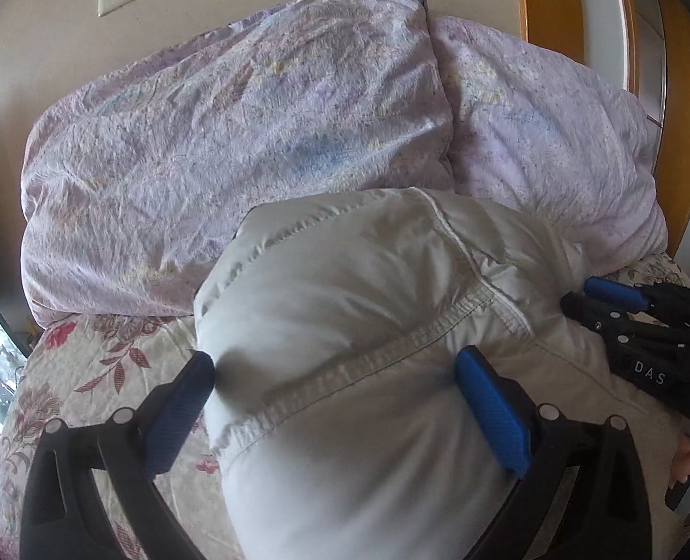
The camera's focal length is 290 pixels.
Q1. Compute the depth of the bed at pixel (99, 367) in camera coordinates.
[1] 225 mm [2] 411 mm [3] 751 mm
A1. [1] 225 mm

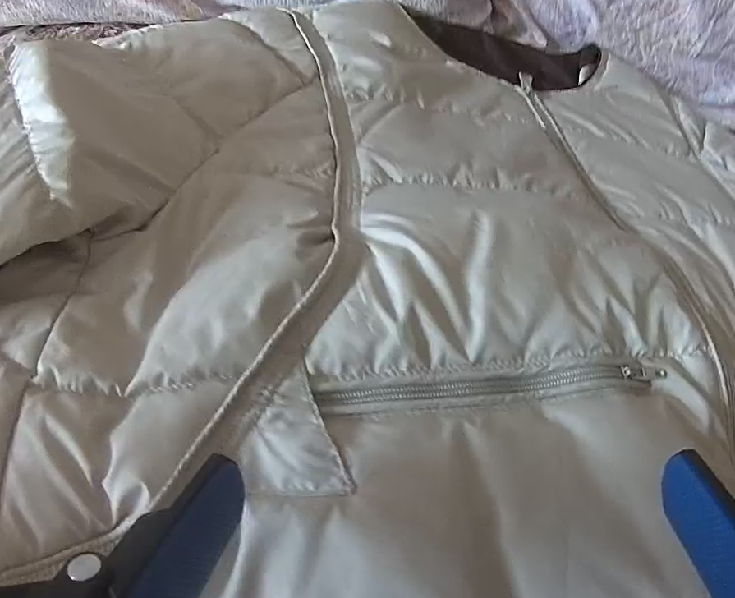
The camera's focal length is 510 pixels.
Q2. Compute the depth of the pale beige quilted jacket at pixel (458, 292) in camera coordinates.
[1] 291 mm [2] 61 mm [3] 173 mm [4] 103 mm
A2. [3] 173 mm

